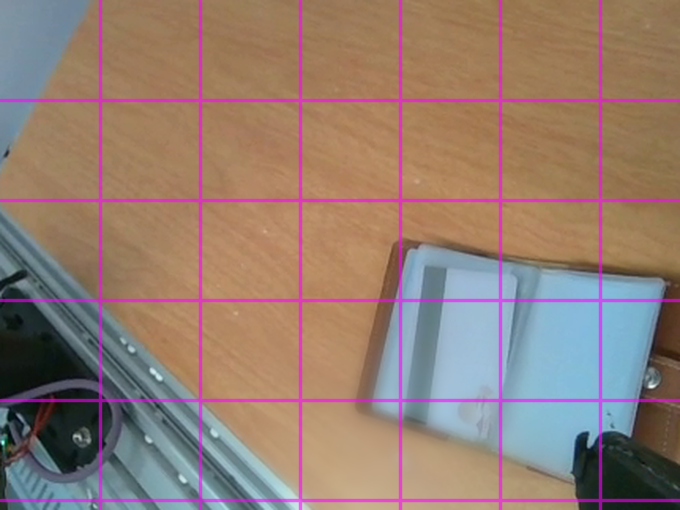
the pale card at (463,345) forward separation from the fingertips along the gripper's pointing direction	202 mm
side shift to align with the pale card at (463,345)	Right by 92 mm
